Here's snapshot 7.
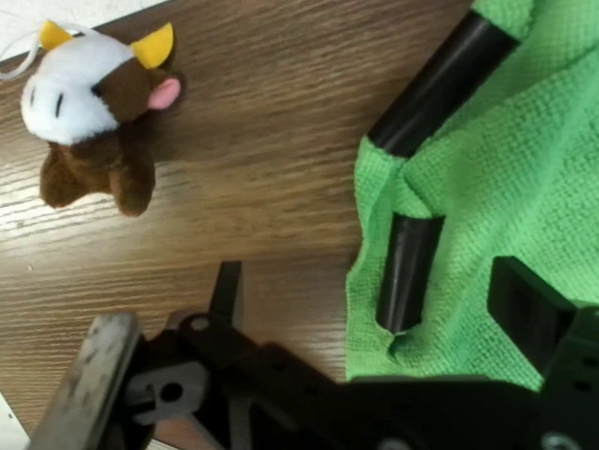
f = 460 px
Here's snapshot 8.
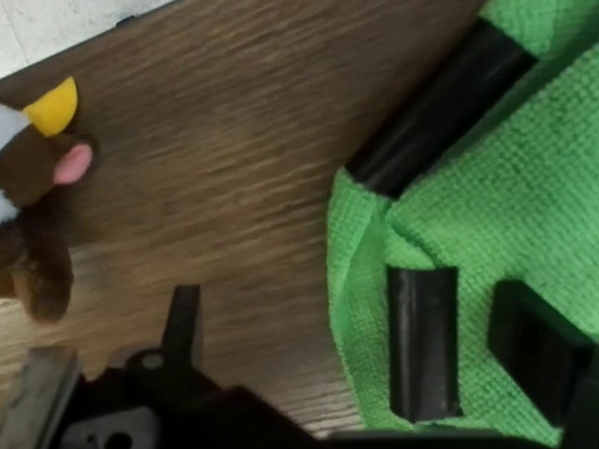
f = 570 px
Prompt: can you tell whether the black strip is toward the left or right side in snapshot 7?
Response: right

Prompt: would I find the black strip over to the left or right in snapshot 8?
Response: right

